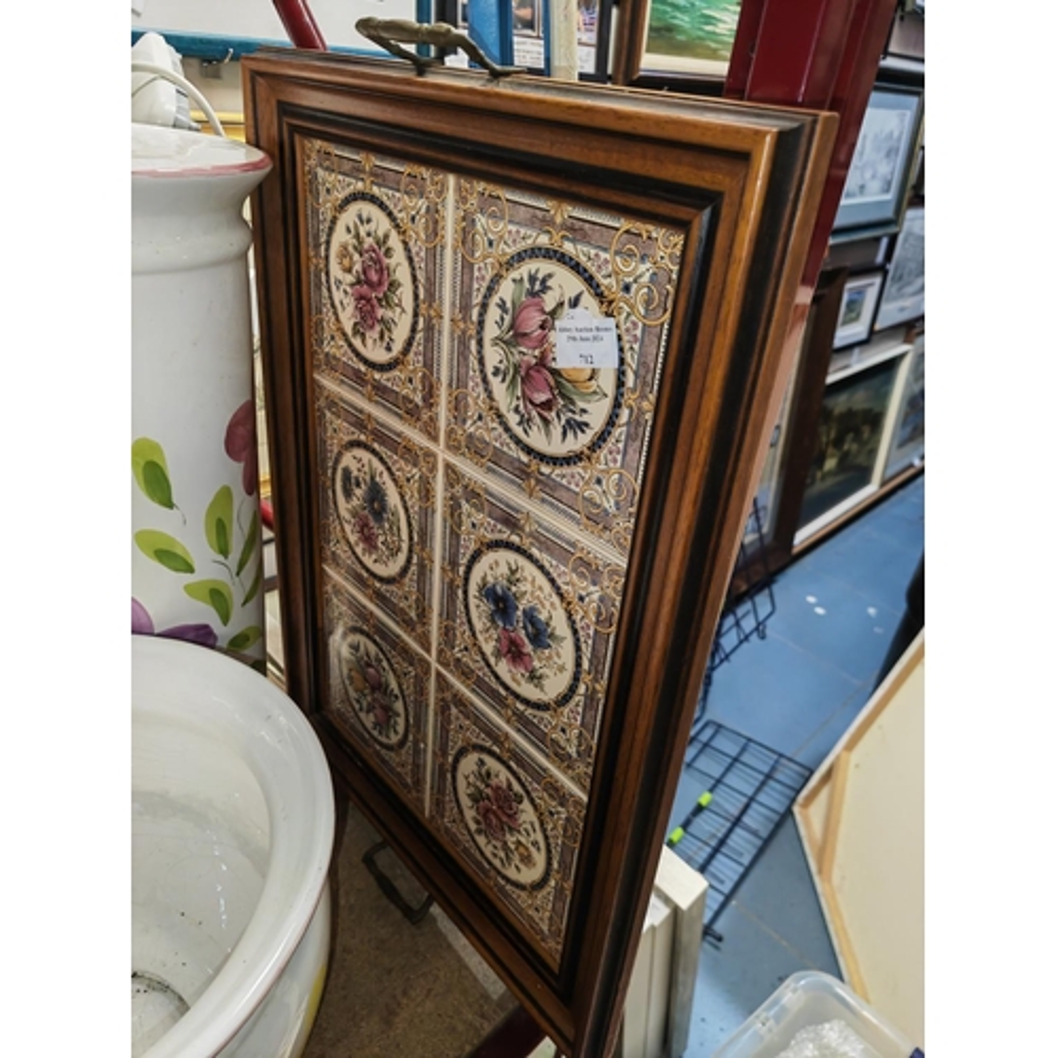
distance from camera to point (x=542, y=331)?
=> 0.558 meters
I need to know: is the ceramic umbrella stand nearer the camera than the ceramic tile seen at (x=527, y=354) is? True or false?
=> false
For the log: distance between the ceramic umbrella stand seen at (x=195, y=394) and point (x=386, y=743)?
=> 0.264 meters
